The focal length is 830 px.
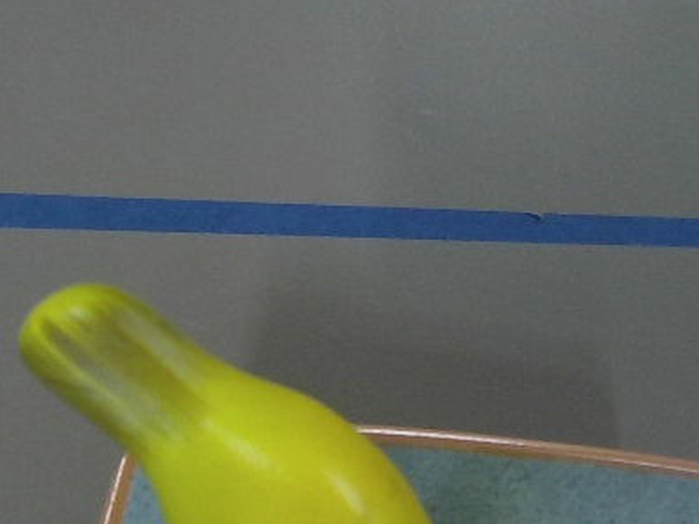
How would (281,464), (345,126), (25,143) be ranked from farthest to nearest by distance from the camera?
(345,126), (25,143), (281,464)

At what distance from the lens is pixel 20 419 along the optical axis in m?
0.234

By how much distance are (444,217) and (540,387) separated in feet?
0.209

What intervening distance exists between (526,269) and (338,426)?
145mm

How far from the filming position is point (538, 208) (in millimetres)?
283

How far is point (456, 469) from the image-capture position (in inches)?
8.28

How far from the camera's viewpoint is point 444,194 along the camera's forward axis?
0.274m

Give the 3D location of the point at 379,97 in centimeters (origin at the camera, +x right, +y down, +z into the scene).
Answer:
(1.0, -5.4, 26.9)

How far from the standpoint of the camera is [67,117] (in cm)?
24.0

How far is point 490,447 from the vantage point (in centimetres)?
21.1

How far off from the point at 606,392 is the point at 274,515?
17.6 centimetres

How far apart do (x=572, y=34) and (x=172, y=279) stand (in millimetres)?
161

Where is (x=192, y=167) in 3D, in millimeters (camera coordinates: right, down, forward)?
(-48, -29, 250)

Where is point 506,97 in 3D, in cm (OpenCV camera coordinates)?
(5.3, -5.6, 28.2)

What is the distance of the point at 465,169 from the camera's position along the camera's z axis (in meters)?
0.276

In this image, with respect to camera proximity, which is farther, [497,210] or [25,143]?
[497,210]

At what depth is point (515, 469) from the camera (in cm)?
21.5

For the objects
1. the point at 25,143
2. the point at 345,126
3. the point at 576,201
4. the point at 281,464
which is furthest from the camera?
the point at 576,201

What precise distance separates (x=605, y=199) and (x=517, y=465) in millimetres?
114

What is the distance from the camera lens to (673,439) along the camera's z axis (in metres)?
0.293

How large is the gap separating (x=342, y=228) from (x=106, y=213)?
73 millimetres

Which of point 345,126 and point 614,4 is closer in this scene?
point 345,126

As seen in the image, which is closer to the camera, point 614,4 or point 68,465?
point 68,465
